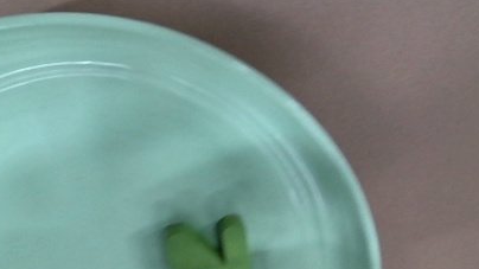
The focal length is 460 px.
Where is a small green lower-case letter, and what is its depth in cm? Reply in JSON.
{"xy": [190, 253], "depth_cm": 16.8}
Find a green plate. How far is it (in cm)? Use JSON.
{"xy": [21, 154], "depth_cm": 16.0}
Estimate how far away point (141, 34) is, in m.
0.128
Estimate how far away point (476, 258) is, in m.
0.182
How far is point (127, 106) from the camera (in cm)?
15.5
